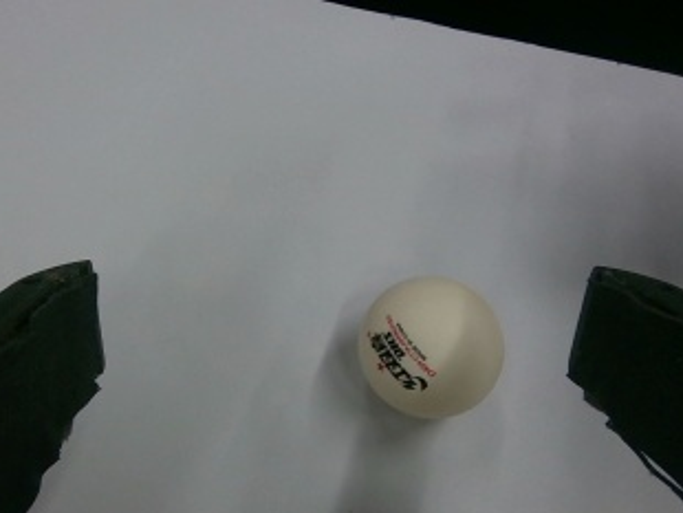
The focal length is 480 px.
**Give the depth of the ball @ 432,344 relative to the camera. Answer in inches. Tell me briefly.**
The ball @ 432,344 is at a depth of 5 in.

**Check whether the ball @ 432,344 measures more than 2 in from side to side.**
no

